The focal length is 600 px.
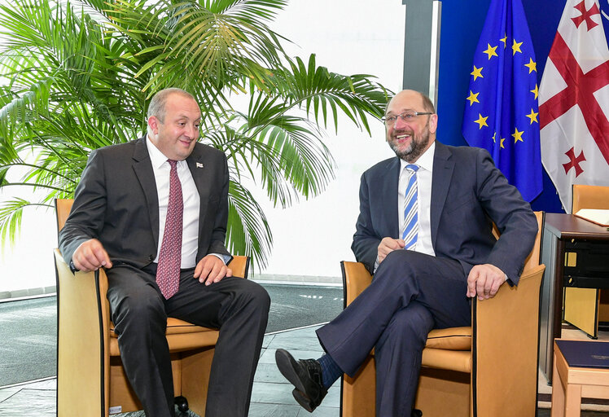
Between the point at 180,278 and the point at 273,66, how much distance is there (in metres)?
0.99

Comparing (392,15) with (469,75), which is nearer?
(469,75)

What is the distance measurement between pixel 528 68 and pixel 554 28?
540mm

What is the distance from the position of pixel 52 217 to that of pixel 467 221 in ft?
11.7

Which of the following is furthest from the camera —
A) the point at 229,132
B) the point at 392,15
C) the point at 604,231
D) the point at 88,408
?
the point at 392,15

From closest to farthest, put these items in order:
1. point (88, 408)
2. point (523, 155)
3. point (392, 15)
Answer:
point (88, 408)
point (523, 155)
point (392, 15)

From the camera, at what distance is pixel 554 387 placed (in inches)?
72.4

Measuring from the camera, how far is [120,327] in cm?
192

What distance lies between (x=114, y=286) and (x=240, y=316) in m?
0.44

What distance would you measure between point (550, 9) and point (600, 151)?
3.33 feet

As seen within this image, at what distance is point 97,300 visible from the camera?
1.89 meters

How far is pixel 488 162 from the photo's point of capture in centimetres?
228

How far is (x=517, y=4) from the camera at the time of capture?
12.5 feet

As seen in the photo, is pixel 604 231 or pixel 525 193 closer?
pixel 604 231

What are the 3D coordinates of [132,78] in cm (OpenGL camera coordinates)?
(-83, 63, -291)

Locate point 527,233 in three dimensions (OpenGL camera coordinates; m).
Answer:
(0.76, -0.09, -2.08)

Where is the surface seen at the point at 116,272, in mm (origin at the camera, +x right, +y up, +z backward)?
(-659, -224, -2123)

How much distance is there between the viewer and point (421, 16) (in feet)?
13.5

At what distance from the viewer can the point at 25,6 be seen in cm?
277

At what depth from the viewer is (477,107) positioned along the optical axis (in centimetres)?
389

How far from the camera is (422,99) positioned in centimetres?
239

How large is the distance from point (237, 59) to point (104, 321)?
115cm

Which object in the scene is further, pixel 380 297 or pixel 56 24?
pixel 56 24
